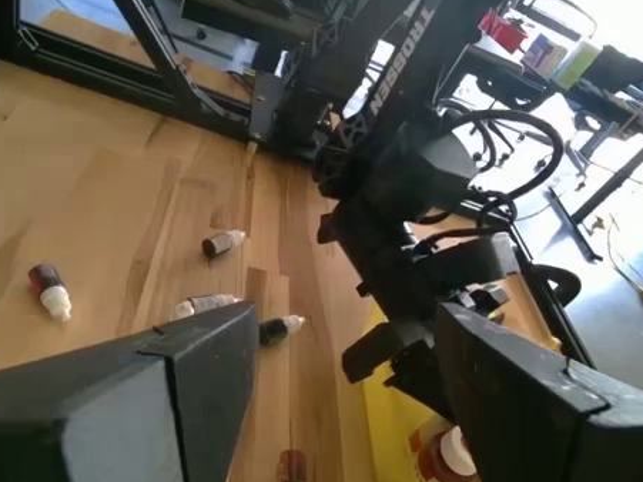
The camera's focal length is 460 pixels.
camera-nearest of the surface at x=97, y=284 and the surface at x=170, y=418 ... surface at x=170, y=418
camera-nearest of the surface at x=603, y=166 and the surface at x=335, y=378 ... surface at x=335, y=378
camera-nearest of the surface at x=133, y=87 and the surface at x=357, y=140 ... surface at x=357, y=140
the surface at x=43, y=247 depth value (inches) ... 14.6
range the surface at x=43, y=247 to the surface at x=133, y=87 (inches) ... 10.7
